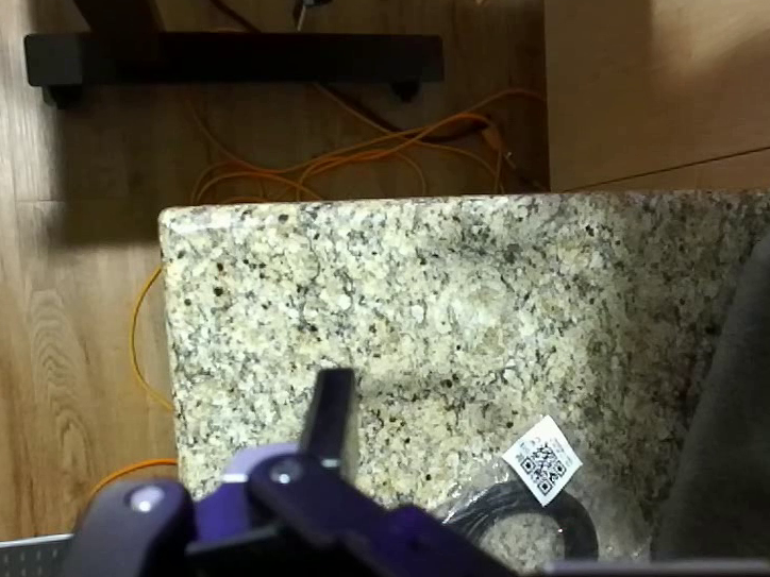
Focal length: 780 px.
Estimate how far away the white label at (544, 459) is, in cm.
59.7
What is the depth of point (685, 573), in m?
0.098
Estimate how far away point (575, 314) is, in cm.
61.3
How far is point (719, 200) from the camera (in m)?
0.636
